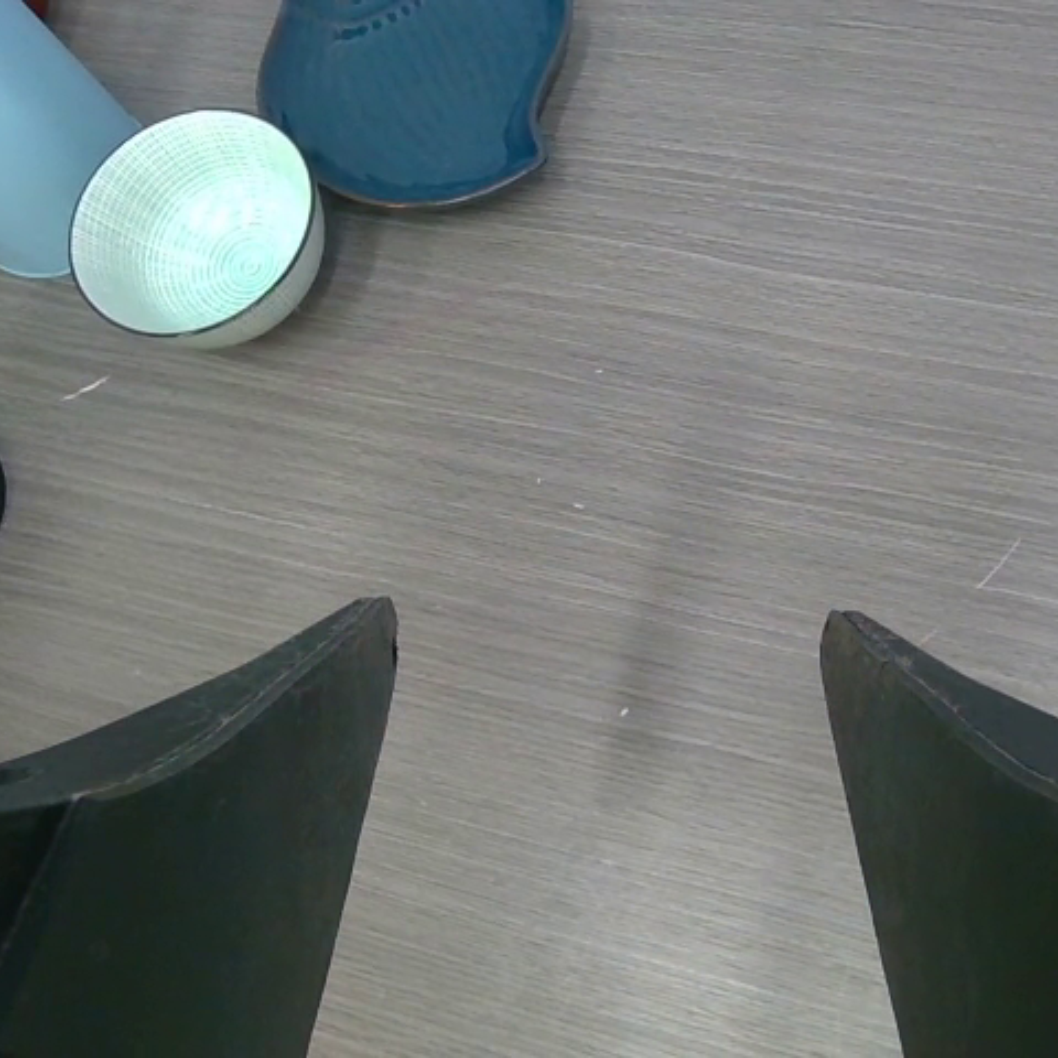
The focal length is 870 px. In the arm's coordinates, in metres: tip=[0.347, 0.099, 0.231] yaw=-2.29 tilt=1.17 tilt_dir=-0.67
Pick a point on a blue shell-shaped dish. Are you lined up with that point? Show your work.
Blue shell-shaped dish: pixel (408, 100)
Where the gripper would land if lowered straight down: (673, 724)
Offset right in the picture: about -0.125 m
Offset up in the picture: about 0.296 m
Picture right, in the arm's axes = (cos(yaw), sin(yaw)) = (cos(-2.29), sin(-2.29)) = (-0.659, -0.752)
Picture up, in the arm's axes = (-sin(yaw), cos(yaw)) = (0.752, -0.659)
Move = offset right * picture right + offset up * picture up = -0.125 * (-0.659, -0.752) + 0.296 * (0.752, -0.659) = (0.305, -0.101) m
New position = tip + move = (0.347, 0.099) + (0.305, -0.101) = (0.652, -0.002) m
Length of the move = sqrt(0.305^2 + (-0.101)^2) = 0.321 m
Lined up (within 0.02 m)? 0.321 >= 0.02, so no
